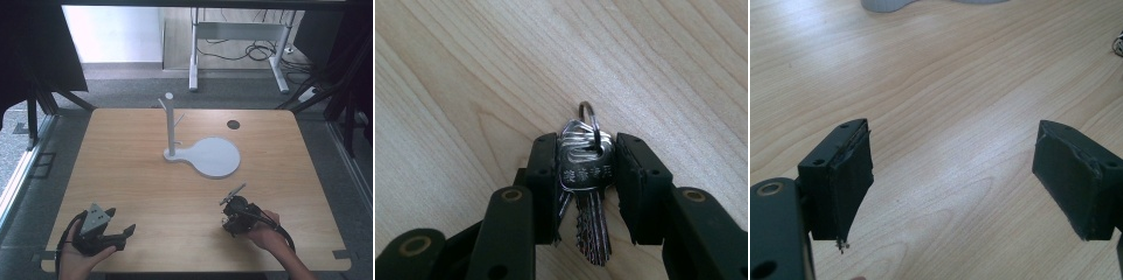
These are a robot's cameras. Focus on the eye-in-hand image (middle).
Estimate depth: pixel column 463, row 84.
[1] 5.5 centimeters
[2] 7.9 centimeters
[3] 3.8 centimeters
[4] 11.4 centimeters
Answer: 4
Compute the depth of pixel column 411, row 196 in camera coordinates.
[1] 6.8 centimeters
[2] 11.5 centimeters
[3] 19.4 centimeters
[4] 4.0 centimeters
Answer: 2
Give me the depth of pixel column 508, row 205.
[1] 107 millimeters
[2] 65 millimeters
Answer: 2
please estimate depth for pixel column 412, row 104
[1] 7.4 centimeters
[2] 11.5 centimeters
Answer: 2
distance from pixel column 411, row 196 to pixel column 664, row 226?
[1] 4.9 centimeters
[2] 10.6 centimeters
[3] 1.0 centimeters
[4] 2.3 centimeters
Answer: 2
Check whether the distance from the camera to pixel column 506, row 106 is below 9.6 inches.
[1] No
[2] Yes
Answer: 2
